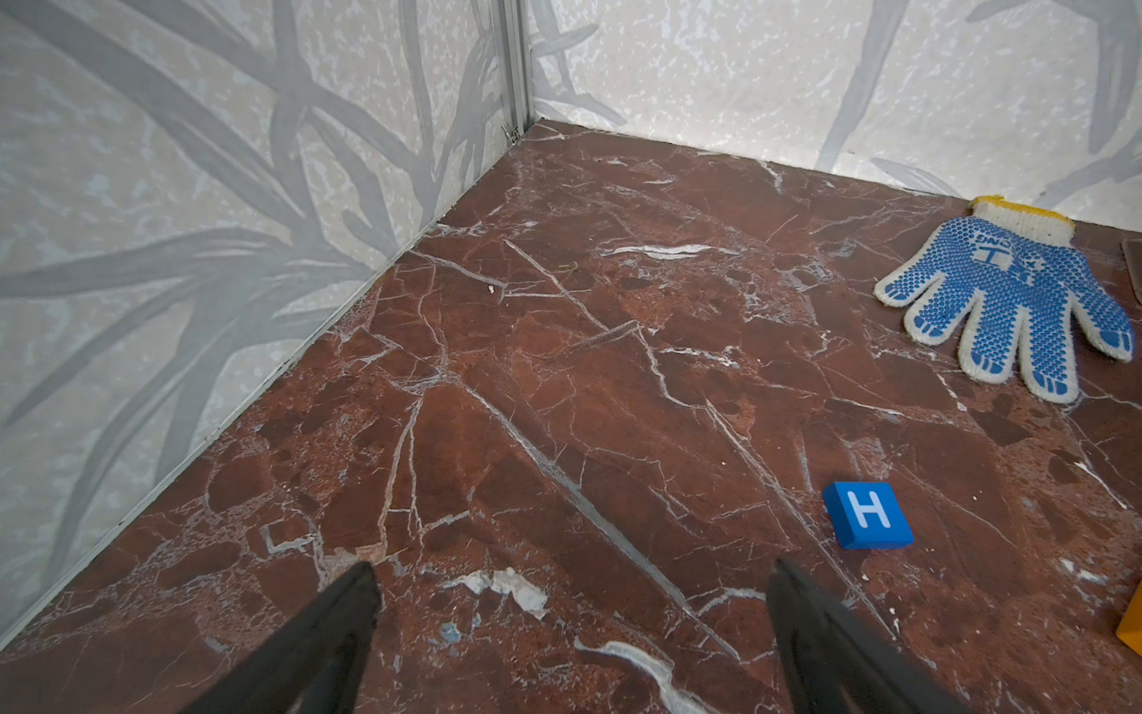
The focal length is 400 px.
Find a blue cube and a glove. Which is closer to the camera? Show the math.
Blue cube: at (866, 514), depth ≈ 21.0 cm
Glove: at (997, 266), depth ≈ 33.0 cm
Depths: 21.0 < 33.0
Answer: blue cube
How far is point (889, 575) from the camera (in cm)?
20.7
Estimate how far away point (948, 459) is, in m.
0.242
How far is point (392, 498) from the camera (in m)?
0.237
